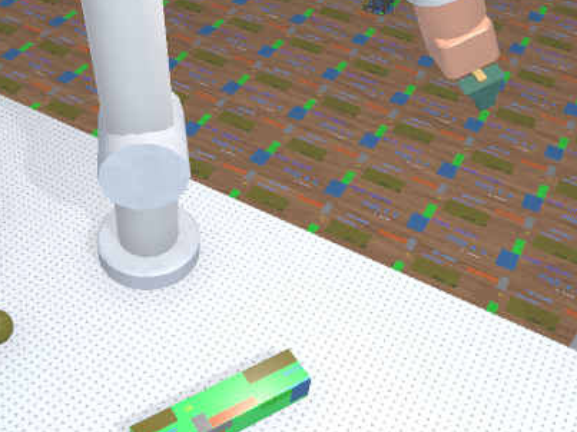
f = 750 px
In this photo, does the box located at column 218, row 412 lie less than 50 in from the point the shot was taken from? Write 1 for yes and 0 for no. Answer: 1
Distance between the box located at column 218, row 412 and pixel column 239, row 76 please
Use a full sentence. Answer: The straight-line distance between the box located at column 218, row 412 and pixel column 239, row 76 is 66.4 in.
Work out how far pixel column 239, row 76 is from the camera's viewpoint. Use a full sentence. Answer: The camera sees pixel column 239, row 76 at a depth of 93.1 in.
Pixel column 70, row 318 — depth? Use a full sentence. Answer: Looking through the camera, pixel column 70, row 318 is about 36.1 in away.
